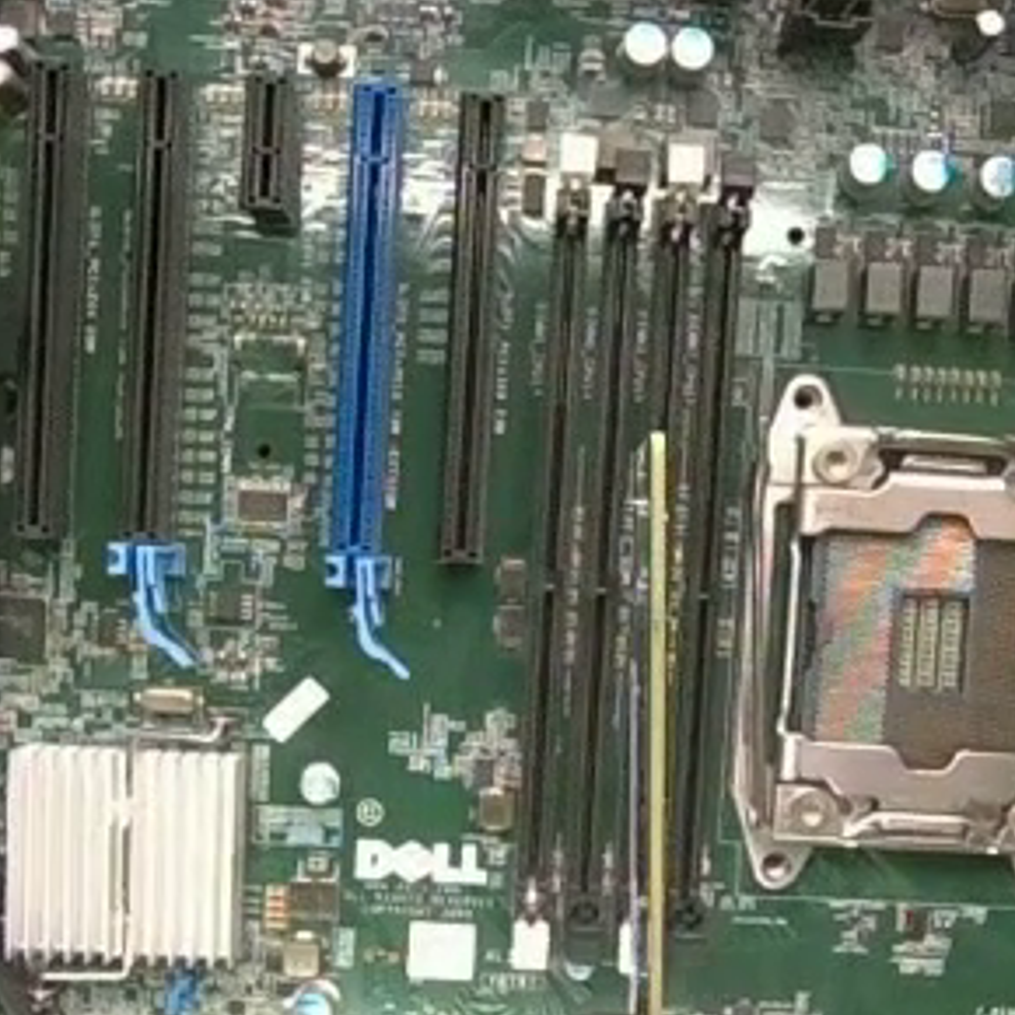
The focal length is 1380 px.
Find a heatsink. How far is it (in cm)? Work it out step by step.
Position in the image: (124, 883)
Edge pixels: (8, 861), (239, 861)
Size in the image = 239 - 8 = 231 px
True size ≈ 4.5 cm
Distance from the camera = focal length * true size / size in the image = 1380 * 4.5 / 231 = 26.9 cm
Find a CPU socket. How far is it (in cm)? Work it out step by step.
Position in the image: (932, 614)
Edge pixels: (915, 847), (942, 435)
Size in the image = sqrt((942 - 915)^2 + (847 - 435)^2) = 413 px
True size ≈ 8.3 cm
Distance from the camera = focal length * true size / size in the image = 1380 * 8.3 / 413 = 27.7 cm
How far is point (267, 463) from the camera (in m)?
0.274
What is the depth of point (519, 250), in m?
0.273
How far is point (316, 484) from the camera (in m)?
0.275
